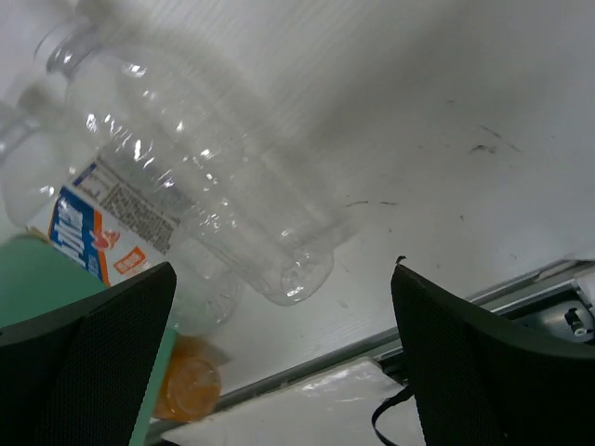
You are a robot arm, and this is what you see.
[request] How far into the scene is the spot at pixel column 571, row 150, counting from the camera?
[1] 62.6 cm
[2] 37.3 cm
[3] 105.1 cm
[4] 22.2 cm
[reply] [4] 22.2 cm
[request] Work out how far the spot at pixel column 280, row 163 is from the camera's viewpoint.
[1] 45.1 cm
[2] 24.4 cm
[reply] [2] 24.4 cm
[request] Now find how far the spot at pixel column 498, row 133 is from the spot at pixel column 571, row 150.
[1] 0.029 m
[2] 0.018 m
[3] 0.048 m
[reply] [3] 0.048 m
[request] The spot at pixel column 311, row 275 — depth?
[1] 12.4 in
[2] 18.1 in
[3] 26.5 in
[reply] [1] 12.4 in
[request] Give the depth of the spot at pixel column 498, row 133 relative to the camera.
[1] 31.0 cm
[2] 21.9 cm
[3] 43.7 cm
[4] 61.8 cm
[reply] [2] 21.9 cm
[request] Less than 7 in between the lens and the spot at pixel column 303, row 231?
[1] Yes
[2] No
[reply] [2] No
